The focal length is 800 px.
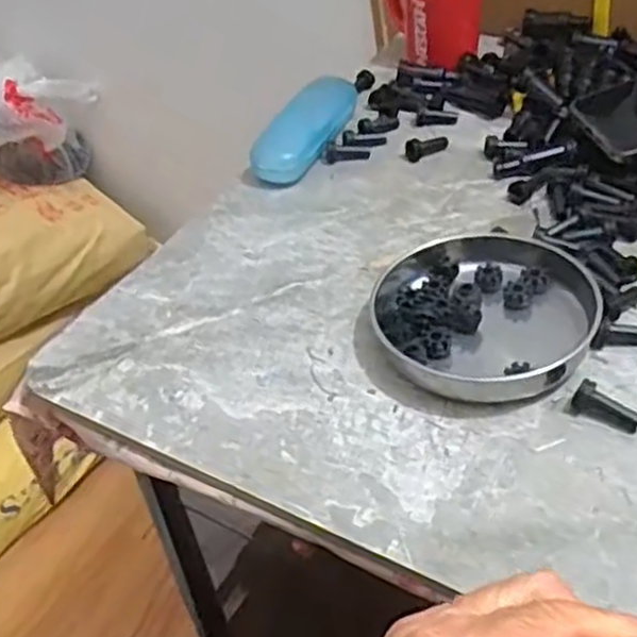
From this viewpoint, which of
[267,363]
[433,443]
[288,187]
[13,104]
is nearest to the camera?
[433,443]

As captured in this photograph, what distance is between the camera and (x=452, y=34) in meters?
0.798

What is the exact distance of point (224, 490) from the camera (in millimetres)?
460

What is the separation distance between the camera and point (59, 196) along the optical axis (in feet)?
4.467

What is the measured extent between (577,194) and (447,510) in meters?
0.297

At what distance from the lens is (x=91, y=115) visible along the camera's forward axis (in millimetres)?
1390

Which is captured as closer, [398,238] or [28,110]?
[398,238]

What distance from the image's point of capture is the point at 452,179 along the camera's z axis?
0.670 meters

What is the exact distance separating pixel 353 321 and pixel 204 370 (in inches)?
4.12

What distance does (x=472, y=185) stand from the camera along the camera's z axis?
2.156 ft

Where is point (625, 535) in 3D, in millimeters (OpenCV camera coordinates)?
(156, 110, 410)

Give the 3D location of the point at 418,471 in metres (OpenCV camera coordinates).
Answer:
(0.056, 0.085, 0.451)

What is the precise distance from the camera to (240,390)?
50.9 cm

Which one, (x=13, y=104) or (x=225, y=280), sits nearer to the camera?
(x=225, y=280)

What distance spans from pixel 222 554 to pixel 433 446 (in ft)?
2.889

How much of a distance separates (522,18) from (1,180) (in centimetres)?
89.9

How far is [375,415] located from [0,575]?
42.29 inches

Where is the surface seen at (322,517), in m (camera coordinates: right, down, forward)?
(0.002, 0.107, 0.434)

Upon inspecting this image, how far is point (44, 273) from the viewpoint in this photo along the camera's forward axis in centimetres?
126.6

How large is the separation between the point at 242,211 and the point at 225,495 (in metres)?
0.278

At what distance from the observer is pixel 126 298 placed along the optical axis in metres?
0.586

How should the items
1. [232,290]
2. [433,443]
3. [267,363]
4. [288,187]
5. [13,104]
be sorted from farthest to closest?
[13,104] > [288,187] > [232,290] > [267,363] > [433,443]

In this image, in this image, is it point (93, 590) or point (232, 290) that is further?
point (93, 590)
